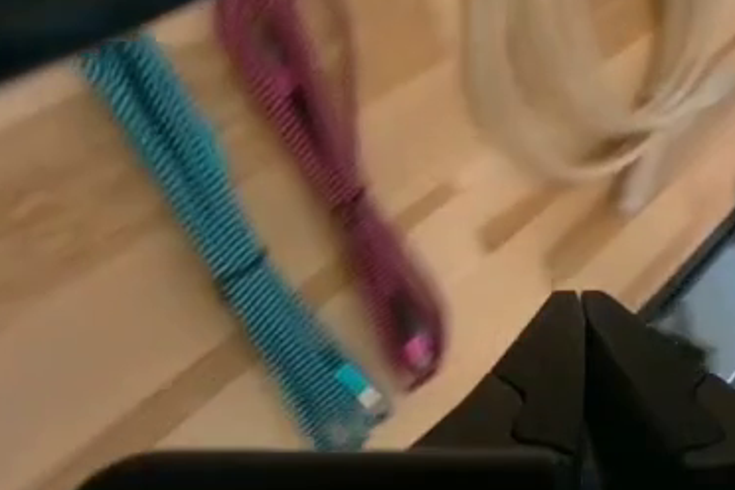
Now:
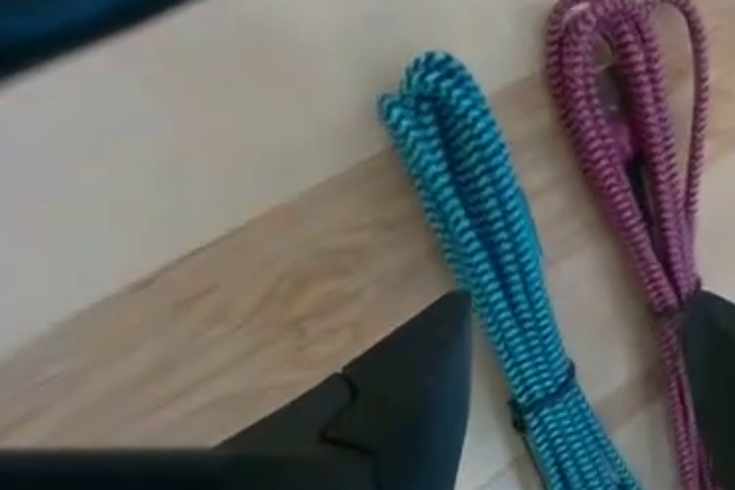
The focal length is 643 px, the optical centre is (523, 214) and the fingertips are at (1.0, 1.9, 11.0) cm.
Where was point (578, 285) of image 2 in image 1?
[268, 192]
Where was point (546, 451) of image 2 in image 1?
[244, 314]
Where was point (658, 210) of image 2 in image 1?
[322, 130]
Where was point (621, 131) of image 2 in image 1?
[280, 74]
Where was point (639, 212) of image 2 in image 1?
[305, 131]
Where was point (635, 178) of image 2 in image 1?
[300, 109]
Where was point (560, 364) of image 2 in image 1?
[250, 246]
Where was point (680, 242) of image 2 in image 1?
[344, 152]
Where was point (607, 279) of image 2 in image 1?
[293, 187]
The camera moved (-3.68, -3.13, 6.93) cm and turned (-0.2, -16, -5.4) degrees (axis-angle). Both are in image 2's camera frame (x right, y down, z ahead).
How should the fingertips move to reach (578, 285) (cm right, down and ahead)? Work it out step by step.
Match in image 1: (268, 192)
Lens distortion: small
Without the rotation = (268, 192) rotated by (0.2, 16, 5.4) degrees = (462, 177)
Parallax in x = 462 - 578 = -116 px
Pixels from centre = 462 - 523 = -61 px
Depth = (focal length × move right - pixels from centre × move ahead) / parallax = (643 × (-3.68) - (-61) × 6.93) / (-116) = (-2366.24 - (-422.73)) / (-116) = -1943.51 / (-116) = 16.8 cm
Right of the camera = (x - centre x) × depth / focal length = (578 - 523) × 16.8 / 643 = 1.4 cm
Down from the camera = (y - centre y) × depth / focal length = (285 - 214) × 16.8 / 643 = 1.9 cm
From the fingertips = (right, down, depth) - fingertips = (1.4, 1.9, 16.8) - (1.0, 1.9, 11.0) = (0.4, 0.0, 5.8) cm
Between the fingers? no
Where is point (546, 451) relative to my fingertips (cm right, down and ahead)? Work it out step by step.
Match in image 1: (244, 314)
Lens distortion: small
Without the rotation = (244, 314) rotated by (0.2, 16, 5.4) degrees = (431, 288)
Parallax in y = 288 - 451 = -163 px
Pixels from centre = 288 - 214 = 74 px
Depth = (focal length × move down - pixels from centre × move ahead) / parallax = (643 × (-3.13) - 74 × 6.93) / (-163) = (-2012.59 - 512.82) / (-163) = -2525.41 / (-163) = 15.5 cm
Right of the camera = (x - centre x) × depth / focal length = (546 - 523) × 15.5 / 643 = 0.6 cm
Down from the camera = (y - centre y) × depth / focal length = (451 - 214) × 15.5 / 643 = 5.7 cm
From the fingertips = (right, down, depth) - fingertips = (0.6, 5.7, 15.5) - (1.0, 1.9, 11.0) = (-0.4, 3.8, 4.5) cm
Between the fingers? no
